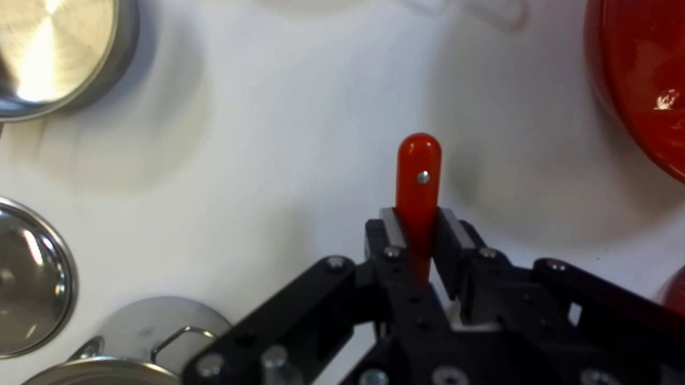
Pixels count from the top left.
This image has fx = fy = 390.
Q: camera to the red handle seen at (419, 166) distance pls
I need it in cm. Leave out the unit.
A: 15.4
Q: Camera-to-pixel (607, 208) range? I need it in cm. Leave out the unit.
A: 22.5
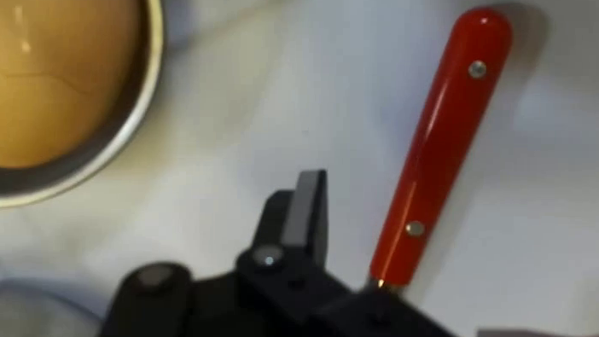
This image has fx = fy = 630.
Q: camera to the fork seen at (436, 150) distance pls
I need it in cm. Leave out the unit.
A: 18.2
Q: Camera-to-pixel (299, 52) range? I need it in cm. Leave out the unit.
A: 18.4
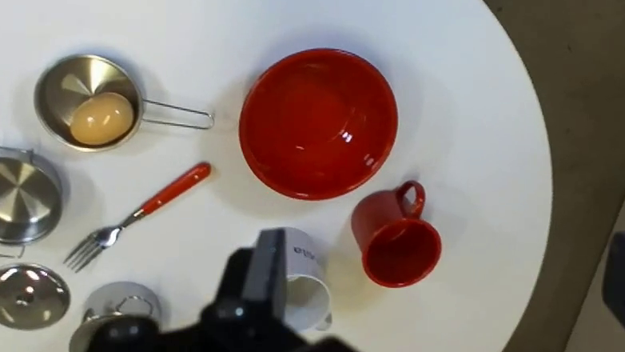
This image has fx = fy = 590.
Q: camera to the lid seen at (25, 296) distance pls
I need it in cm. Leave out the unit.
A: 67.8
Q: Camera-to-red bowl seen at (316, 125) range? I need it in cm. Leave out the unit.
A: 64.1
